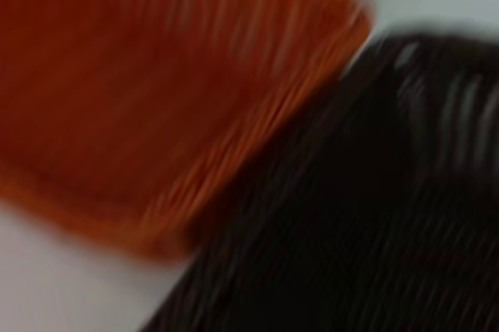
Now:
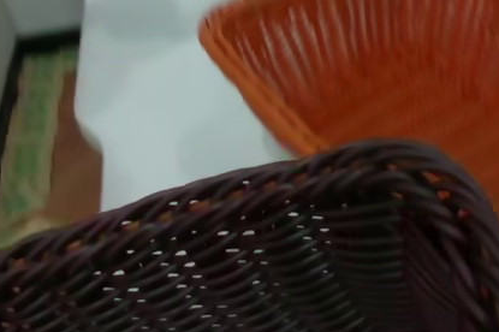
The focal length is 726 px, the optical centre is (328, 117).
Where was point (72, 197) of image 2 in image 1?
out of view
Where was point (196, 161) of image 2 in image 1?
out of view
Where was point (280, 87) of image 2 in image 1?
out of view
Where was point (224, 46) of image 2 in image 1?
out of view
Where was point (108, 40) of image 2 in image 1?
out of view
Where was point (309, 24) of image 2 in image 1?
out of view
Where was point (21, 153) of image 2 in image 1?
out of view
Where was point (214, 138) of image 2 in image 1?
out of view
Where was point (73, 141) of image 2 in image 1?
out of view
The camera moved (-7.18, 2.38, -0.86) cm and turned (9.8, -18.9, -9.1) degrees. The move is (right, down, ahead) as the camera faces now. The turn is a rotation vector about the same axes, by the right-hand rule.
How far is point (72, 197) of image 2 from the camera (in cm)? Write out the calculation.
Match in image 1: out of view, so can't triangulate
Depth ≈ 142.0 cm
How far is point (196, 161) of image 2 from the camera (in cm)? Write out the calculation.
Match in image 1: out of view, so can't triangulate
Depth ≈ 49.4 cm
